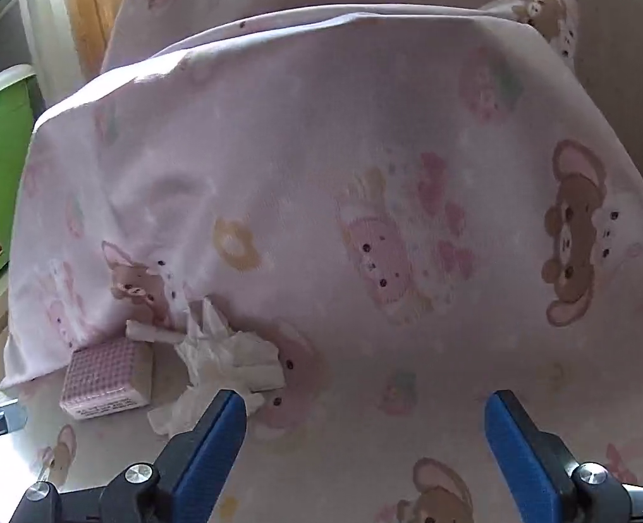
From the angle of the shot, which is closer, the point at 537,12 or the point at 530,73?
the point at 530,73

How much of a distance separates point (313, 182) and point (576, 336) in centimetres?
16.5

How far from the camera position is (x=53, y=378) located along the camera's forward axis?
0.29 meters

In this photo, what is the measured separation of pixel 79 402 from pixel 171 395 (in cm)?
7.4

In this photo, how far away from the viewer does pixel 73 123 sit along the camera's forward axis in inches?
8.05

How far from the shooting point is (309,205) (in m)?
0.18

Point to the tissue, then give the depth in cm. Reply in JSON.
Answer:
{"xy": [233, 352], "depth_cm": 23.3}

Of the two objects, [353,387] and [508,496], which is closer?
[508,496]

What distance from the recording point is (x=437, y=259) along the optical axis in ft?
0.60

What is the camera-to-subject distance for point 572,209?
153mm

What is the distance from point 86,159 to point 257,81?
13.2cm

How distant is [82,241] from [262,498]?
20.2 cm

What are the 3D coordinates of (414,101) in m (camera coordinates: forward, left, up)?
(0.146, -0.036, 0.066)

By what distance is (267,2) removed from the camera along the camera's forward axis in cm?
29.7

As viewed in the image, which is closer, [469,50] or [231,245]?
[469,50]

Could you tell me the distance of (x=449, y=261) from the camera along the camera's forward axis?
18.1 centimetres

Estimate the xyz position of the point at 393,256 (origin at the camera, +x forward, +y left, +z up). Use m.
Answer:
(0.187, -0.035, 0.003)

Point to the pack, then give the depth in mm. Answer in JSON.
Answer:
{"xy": [107, 377], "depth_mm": 237}

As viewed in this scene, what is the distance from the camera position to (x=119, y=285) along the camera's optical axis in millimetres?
231
